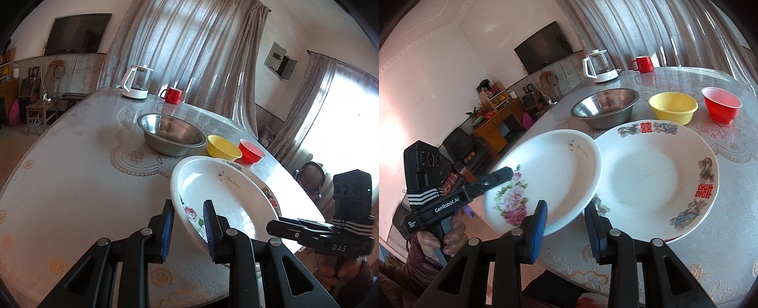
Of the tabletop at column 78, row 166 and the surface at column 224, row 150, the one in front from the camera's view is the tabletop at column 78, row 166.
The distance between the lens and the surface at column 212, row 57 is 1.547 m.
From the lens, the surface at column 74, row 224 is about 0.133 m away.
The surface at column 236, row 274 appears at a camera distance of 0.047 m.
